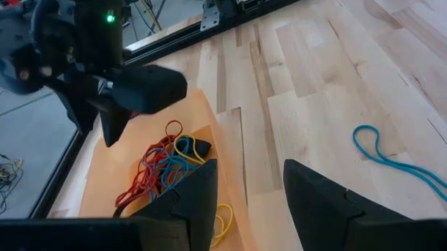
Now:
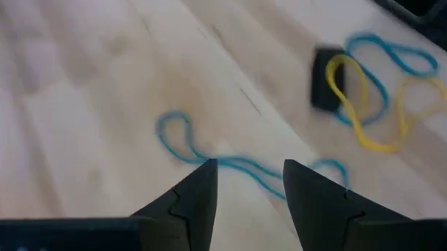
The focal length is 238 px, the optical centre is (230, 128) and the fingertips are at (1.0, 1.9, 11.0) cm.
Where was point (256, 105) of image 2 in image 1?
[443, 136]
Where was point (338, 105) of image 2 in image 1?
out of view
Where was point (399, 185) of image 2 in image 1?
out of view
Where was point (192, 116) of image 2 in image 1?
[382, 131]
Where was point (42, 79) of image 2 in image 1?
[278, 89]
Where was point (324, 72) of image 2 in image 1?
out of view
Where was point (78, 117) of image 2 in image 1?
[298, 114]
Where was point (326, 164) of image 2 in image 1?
out of view
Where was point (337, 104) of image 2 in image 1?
out of view
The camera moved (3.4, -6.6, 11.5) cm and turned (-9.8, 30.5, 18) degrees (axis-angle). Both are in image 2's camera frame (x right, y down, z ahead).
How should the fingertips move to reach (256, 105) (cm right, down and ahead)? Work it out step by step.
Match in image 1: (443, 136)
Lens distortion: small
Corrected for the turn = (443, 136) rotated by (9.8, -30.5, -18) degrees = (270, 63)
Shift in y = 63 - 105 = -42 px
Pixels from centre = 63 - 128 = -65 px
Depth = (focal length × move down - pixels from centre × move ahead) / shift = (238 × (-6.6) - (-65) × 11.5) / (-42) = (-1570.8 - (-747.5)) / (-42) = -823.3 / (-42) = 19.6 cm
Right of the camera = (x - centre x) × depth / focal length = (256 - 230) × 19.6 / 238 = 2.1 cm
Down from the camera = (y - centre y) × depth / focal length = (105 - 128) × 19.6 / 238 = -1.9 cm
From the fingertips = (right, down, depth) - fingertips = (2.1, -1.9, 19.6) - (1.0, 1.9, 11.0) = (1.1, -3.8, 8.6) cm
Would closing now pinch that exact spot? no
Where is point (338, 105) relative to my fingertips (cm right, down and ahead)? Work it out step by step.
Match in image 1: out of view, so can't triangulate
Estimated depth ≈ 17.1 cm
Right of the camera = (x - centre x) × depth / focal length = (338 - 230) × 17.1 / 238 = 7.8 cm
Down from the camera = (y - centre y) × depth / focal length = (105 - 128) × 17.1 / 238 = -1.7 cm
From the fingertips = (right, down, depth) - fingertips = (7.8, -1.7, 17.1) - (1.0, 1.9, 11.0) = (6.8, -3.6, 6.1) cm
Would closing now pinch that exact spot? no
